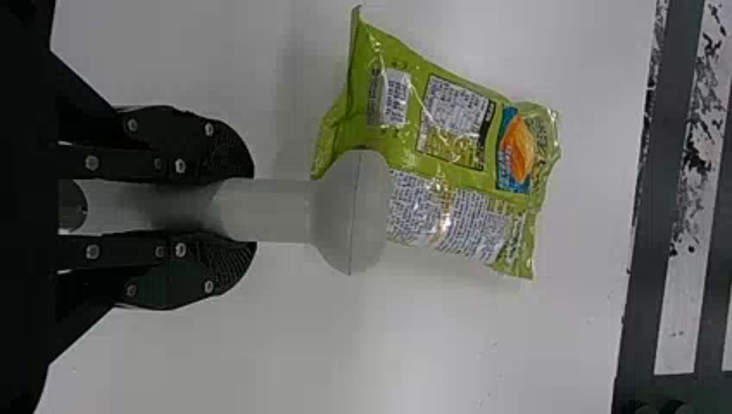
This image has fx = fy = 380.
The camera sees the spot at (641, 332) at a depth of 1.846 m.
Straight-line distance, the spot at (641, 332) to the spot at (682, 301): 0.396 m.
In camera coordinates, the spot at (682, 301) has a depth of 2.010 m.
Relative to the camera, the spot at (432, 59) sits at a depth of 0.339 m.
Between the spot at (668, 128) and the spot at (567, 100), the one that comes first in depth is the spot at (567, 100).
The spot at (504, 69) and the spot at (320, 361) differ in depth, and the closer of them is the spot at (320, 361).
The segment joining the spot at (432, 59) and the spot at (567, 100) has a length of 0.184 m.
